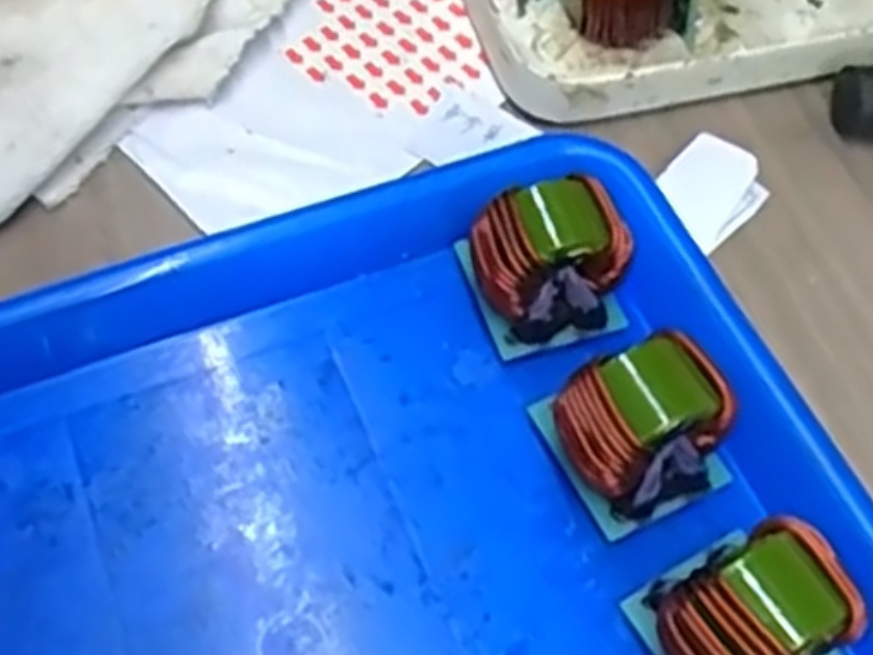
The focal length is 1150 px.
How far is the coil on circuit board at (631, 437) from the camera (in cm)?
34.2
